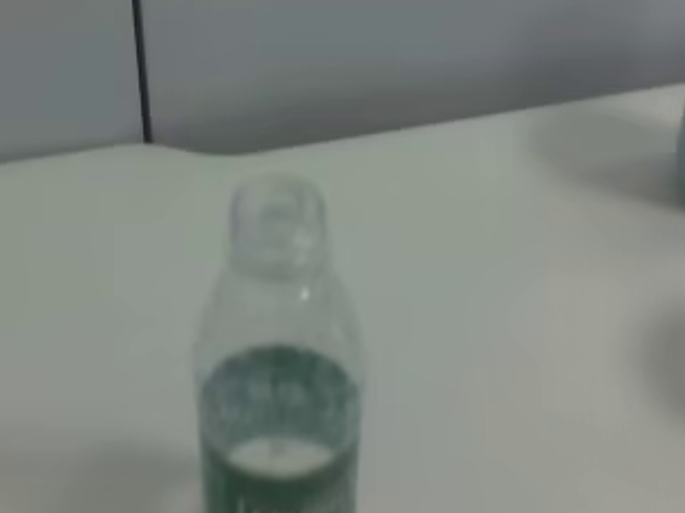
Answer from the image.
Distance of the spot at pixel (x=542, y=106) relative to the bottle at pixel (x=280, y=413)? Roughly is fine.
~406 millimeters
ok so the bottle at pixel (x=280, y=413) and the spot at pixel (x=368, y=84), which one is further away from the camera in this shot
the spot at pixel (x=368, y=84)
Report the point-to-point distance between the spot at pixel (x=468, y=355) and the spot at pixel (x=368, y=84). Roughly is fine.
~203 millimeters
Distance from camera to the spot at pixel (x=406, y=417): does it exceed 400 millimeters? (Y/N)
Y
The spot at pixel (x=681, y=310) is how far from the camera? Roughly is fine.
~662 millimeters
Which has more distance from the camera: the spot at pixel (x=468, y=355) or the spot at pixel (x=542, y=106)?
the spot at pixel (x=542, y=106)
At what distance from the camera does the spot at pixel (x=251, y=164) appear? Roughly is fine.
~752 millimeters
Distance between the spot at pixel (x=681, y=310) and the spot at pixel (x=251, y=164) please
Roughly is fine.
~243 millimeters
